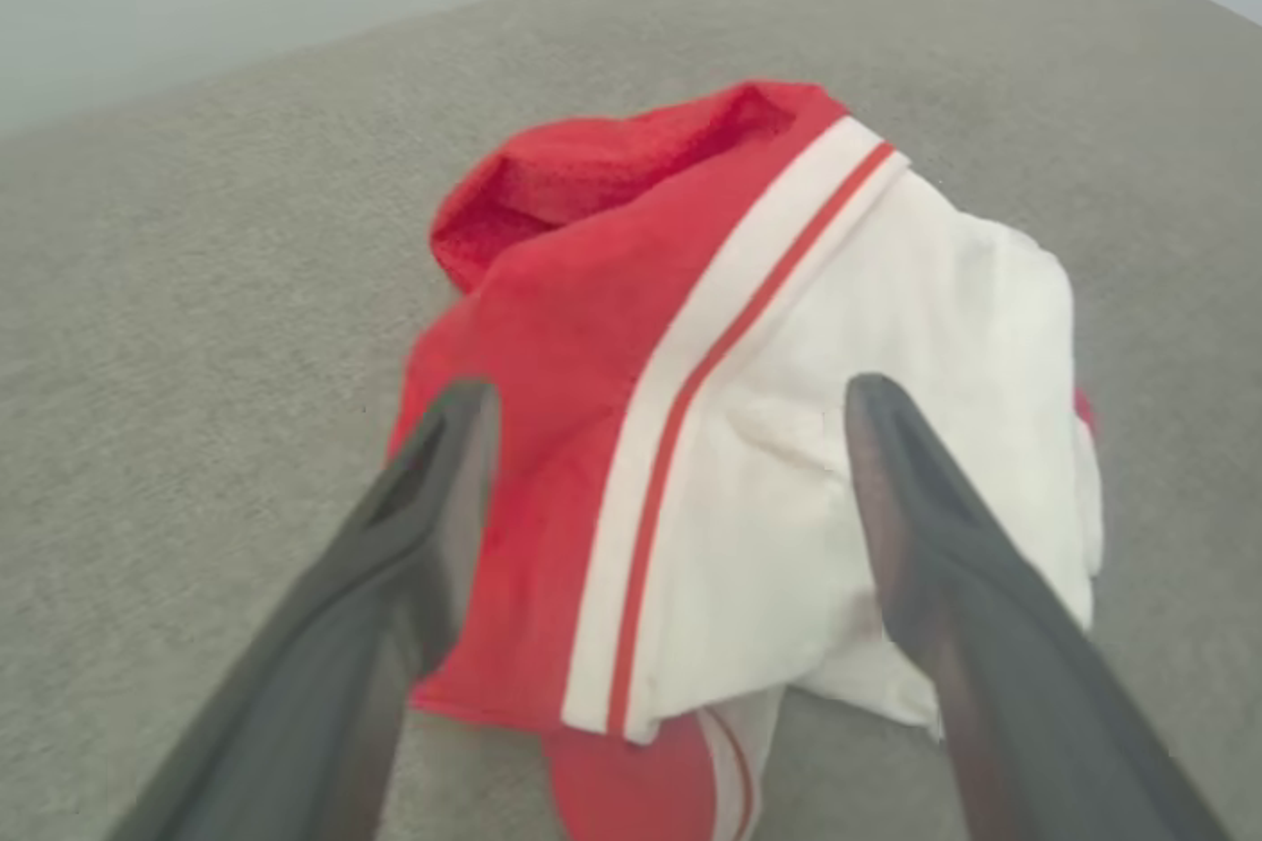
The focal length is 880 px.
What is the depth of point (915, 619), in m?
0.081
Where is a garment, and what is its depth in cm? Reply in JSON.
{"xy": [705, 255], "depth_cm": 18.5}
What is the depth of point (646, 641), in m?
0.168
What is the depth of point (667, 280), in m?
0.184
